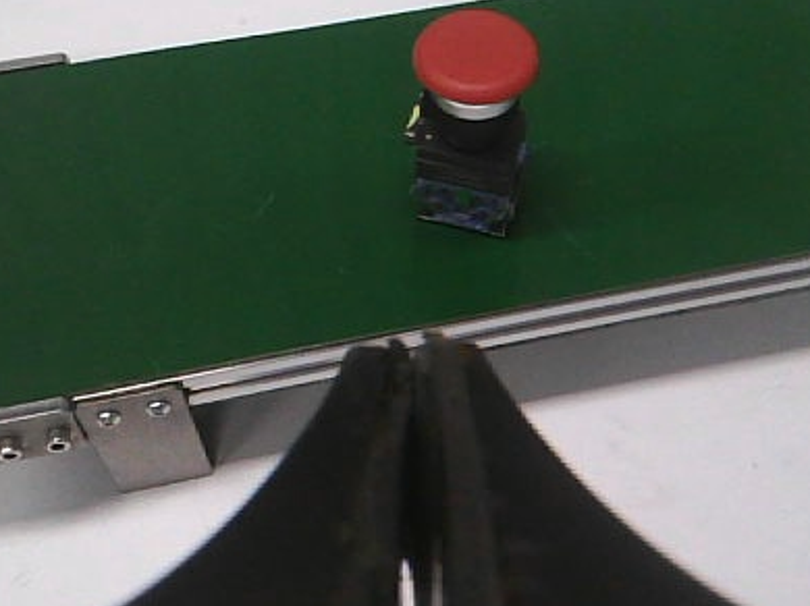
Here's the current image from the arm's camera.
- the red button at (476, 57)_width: 3.6 cm.
